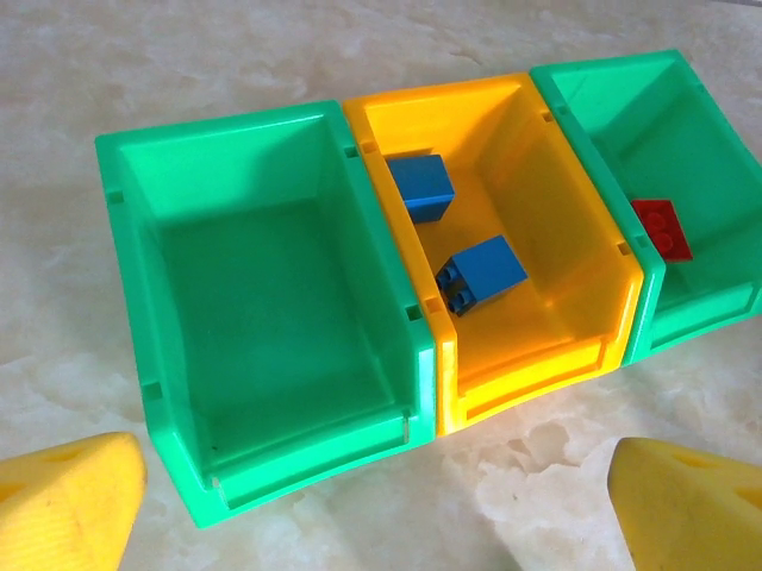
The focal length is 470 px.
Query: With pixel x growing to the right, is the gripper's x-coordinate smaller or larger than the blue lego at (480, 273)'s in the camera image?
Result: smaller
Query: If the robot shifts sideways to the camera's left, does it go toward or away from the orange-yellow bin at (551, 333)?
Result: away from
